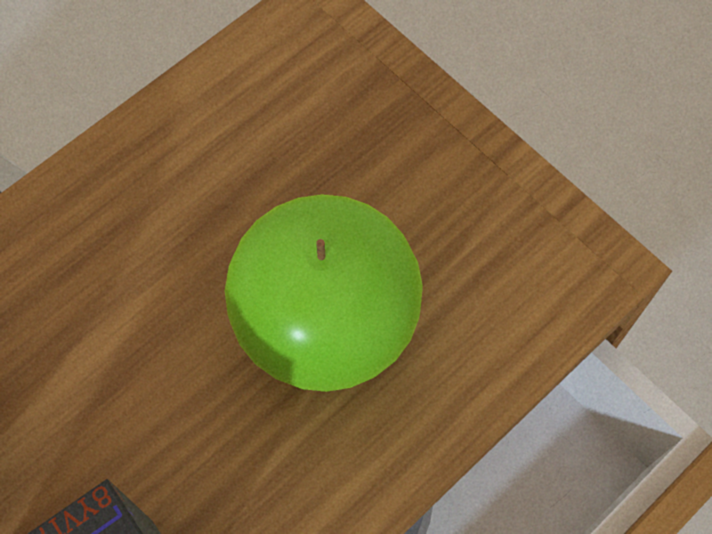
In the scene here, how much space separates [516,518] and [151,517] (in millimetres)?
157

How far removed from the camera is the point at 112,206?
391 millimetres

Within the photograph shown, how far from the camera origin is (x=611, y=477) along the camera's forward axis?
1.418ft

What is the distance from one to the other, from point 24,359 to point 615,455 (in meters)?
0.240

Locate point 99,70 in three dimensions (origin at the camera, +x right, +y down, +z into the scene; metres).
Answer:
(-0.439, -0.335, 1.780)

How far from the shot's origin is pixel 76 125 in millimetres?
1738

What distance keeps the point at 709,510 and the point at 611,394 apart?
1.191 metres

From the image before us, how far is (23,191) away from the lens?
1.291ft

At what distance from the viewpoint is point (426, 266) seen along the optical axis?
1.253ft

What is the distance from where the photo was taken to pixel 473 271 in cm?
38.1

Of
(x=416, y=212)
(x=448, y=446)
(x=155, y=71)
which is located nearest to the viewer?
(x=448, y=446)

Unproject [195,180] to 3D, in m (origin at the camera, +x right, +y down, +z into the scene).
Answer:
(-0.061, -0.033, 0.396)

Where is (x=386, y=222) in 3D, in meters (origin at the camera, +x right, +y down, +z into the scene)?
(0.010, -0.014, 0.336)

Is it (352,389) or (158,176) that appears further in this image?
(158,176)

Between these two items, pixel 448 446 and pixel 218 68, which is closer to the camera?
pixel 448 446

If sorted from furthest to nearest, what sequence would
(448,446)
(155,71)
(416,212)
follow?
(155,71) > (416,212) > (448,446)

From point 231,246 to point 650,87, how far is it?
1.516 meters

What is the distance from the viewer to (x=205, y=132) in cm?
40.4

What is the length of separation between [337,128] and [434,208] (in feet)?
0.165

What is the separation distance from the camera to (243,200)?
1.287 feet

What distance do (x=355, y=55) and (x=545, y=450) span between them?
181 millimetres

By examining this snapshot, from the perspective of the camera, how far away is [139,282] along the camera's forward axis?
14.93 inches
